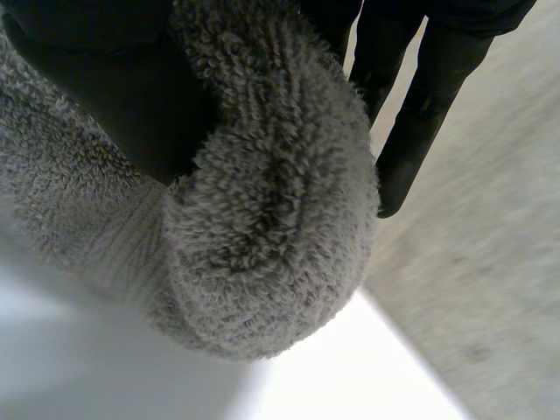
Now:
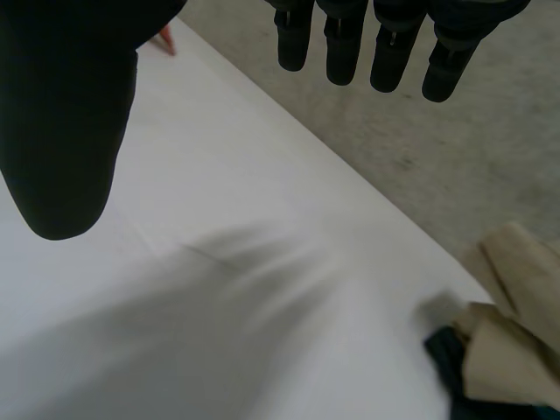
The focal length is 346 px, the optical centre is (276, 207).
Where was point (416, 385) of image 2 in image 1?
out of view
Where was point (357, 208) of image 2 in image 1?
out of view
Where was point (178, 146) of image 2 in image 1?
[232, 378]
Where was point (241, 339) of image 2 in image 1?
out of view
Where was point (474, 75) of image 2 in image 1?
out of view
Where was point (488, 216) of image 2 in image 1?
out of view
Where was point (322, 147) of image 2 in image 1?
[372, 308]
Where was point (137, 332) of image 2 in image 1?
out of view
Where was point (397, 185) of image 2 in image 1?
[464, 378]
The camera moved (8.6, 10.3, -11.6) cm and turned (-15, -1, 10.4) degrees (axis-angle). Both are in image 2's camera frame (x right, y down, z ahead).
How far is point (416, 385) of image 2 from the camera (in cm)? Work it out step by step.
Match in image 1: out of view, so can't triangulate
Depth ≈ 25.3 cm
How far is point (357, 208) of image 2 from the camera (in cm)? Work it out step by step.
Match in image 1: out of view, so can't triangulate
Depth ≈ 49.6 cm
